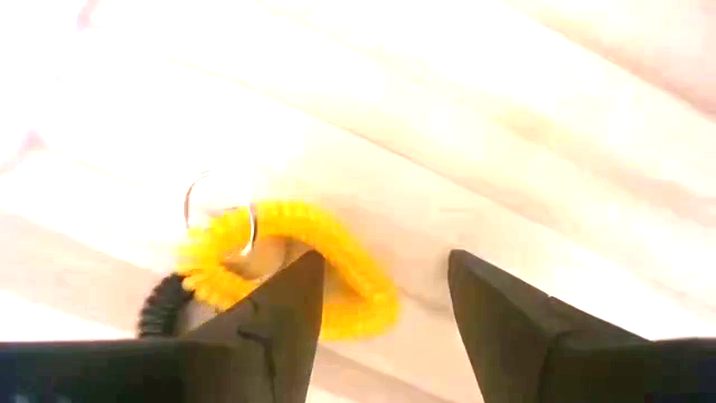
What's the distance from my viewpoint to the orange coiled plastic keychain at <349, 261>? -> 105 millimetres
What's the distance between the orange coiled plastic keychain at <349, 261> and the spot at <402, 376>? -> 45 millimetres
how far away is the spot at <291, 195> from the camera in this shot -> 109 millimetres
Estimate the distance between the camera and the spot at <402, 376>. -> 118 millimetres
